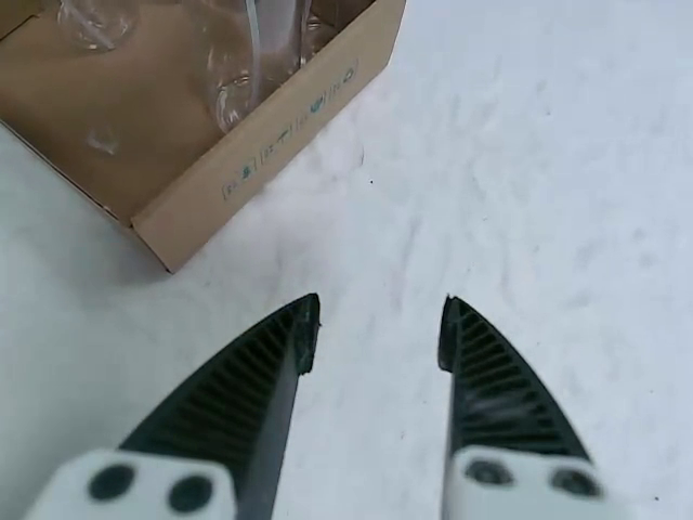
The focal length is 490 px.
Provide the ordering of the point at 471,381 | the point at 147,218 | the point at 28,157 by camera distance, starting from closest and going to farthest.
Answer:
the point at 471,381, the point at 147,218, the point at 28,157

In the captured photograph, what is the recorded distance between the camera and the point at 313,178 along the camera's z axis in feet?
0.782

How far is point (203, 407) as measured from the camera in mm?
94

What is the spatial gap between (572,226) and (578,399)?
0.081 metres

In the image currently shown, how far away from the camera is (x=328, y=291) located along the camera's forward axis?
0.220 meters

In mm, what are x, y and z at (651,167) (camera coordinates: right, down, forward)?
(160, -44, 254)

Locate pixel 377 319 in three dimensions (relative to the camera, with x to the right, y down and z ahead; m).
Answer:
(0.016, 0.029, 0.218)

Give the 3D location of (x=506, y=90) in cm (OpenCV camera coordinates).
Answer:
(8.8, -8.7, 26.3)

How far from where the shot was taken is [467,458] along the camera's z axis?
0.259 ft

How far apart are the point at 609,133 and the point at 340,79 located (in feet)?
0.483

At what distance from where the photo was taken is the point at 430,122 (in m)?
0.253

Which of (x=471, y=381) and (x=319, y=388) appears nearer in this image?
(x=471, y=381)

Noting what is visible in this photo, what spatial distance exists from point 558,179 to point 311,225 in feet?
0.414

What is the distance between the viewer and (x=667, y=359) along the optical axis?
22.0 cm

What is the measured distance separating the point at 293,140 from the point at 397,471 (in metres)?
0.147

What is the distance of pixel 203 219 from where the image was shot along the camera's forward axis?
0.200 meters

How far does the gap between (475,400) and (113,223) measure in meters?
0.187

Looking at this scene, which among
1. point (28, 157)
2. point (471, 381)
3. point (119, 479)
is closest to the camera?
point (119, 479)

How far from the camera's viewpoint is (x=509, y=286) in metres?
0.227

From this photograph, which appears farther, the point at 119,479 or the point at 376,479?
the point at 376,479

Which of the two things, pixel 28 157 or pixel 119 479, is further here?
pixel 28 157

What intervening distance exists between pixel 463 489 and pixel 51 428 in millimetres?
183

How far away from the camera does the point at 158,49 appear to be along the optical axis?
255mm
